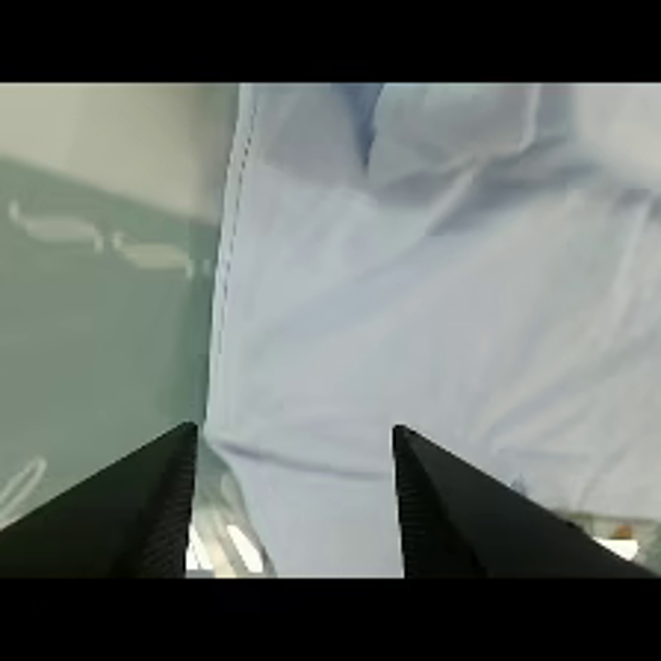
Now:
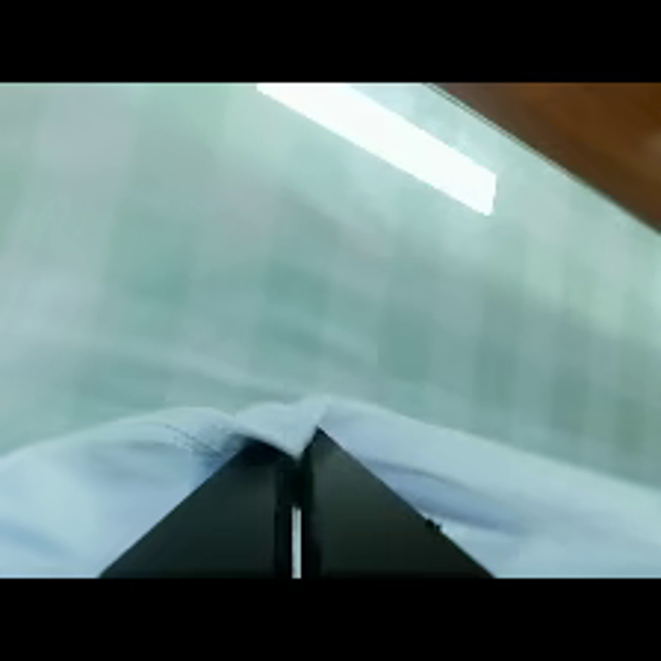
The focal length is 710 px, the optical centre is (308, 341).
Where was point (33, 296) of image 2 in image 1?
out of view
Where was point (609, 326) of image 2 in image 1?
out of view
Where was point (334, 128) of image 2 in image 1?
out of view
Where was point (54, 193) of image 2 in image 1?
out of view
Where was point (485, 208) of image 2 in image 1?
out of view
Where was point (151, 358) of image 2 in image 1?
out of view
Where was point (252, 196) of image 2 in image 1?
out of view
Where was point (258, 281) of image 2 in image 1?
out of view
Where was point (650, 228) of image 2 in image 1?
out of view
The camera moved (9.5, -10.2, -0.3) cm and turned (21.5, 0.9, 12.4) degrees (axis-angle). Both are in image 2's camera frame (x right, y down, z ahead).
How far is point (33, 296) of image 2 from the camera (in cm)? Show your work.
In image 1: out of view, so can't triangulate
Depth ≈ 28.8 cm
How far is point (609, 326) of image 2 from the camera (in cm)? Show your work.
In image 1: out of view, so can't triangulate
Depth ≈ 51.9 cm
